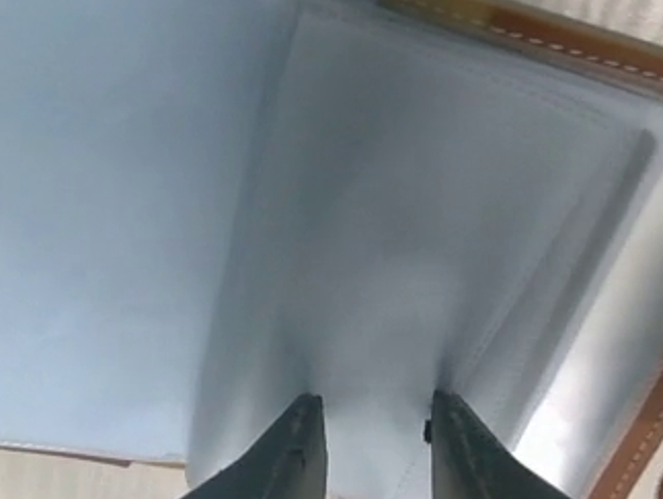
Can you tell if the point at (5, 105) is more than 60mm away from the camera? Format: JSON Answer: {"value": true}
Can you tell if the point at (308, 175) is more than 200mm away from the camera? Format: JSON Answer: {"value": false}
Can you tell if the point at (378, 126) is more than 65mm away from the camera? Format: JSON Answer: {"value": true}
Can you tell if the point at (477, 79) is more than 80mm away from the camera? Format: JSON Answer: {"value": true}
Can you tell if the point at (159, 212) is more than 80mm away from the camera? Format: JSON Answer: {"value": true}
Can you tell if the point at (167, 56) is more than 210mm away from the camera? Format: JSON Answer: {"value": false}
